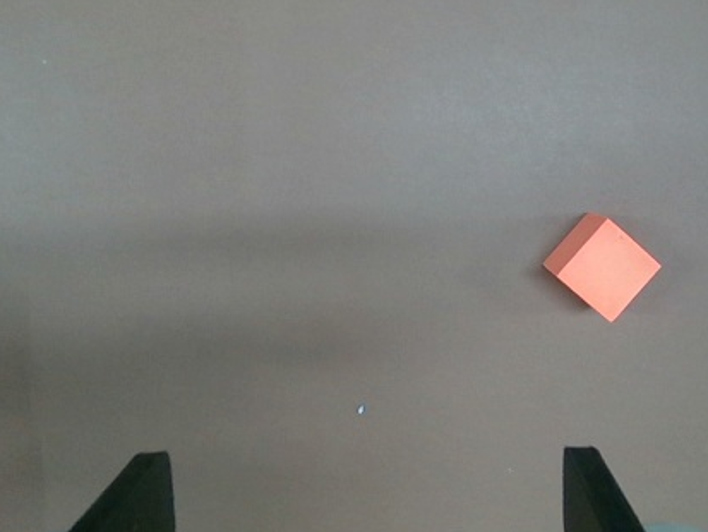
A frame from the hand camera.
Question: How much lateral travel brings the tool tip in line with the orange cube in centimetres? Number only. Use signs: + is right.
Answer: 16.6

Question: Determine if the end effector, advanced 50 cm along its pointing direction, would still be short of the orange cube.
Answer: no

